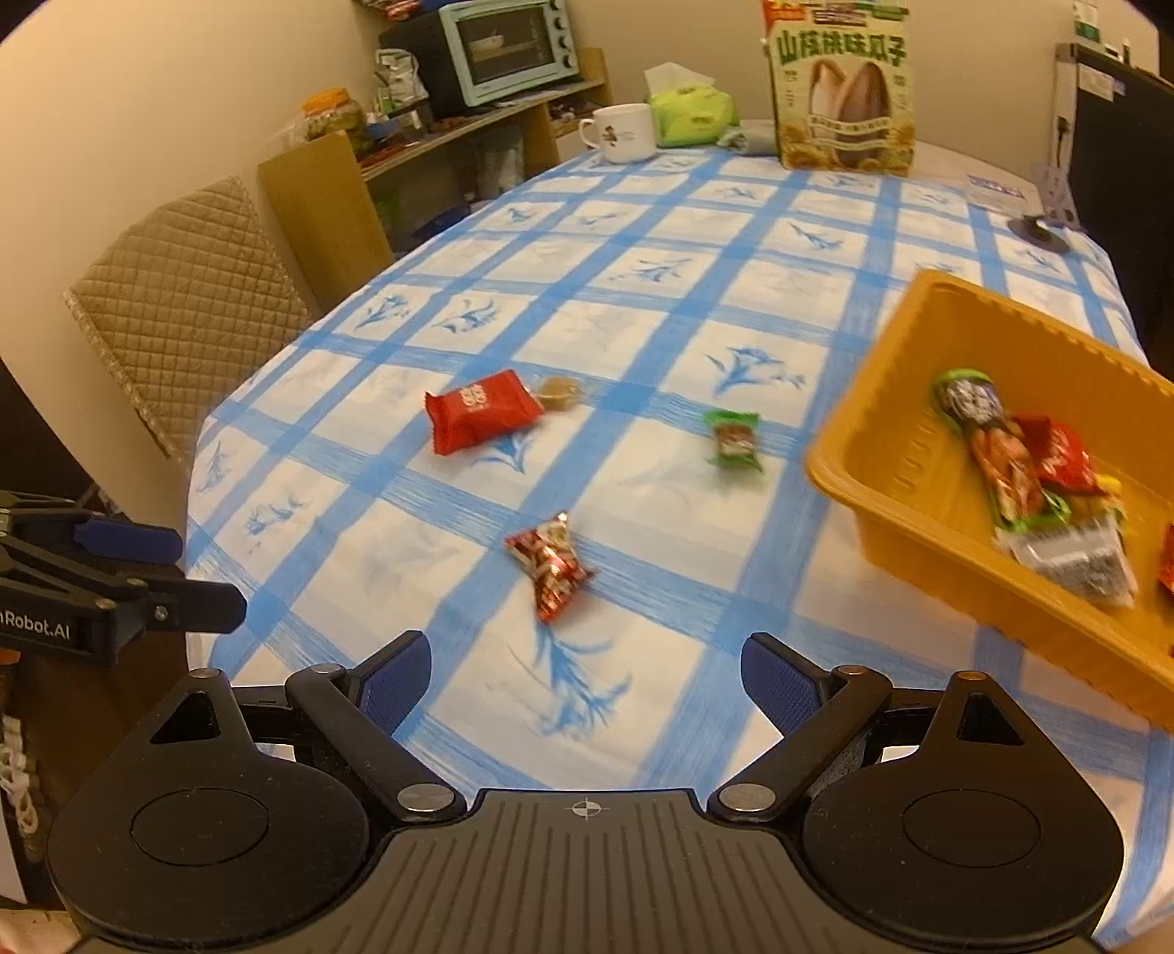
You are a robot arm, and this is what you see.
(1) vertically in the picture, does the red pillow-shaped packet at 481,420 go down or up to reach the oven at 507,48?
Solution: up
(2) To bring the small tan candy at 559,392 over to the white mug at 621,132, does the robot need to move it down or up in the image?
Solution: up
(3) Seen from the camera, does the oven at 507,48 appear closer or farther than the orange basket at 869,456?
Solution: farther
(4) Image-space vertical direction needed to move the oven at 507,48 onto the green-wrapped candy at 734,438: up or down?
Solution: down
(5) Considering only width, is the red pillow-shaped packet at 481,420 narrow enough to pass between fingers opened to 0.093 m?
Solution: yes
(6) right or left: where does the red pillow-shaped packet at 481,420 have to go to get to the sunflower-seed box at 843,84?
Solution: right
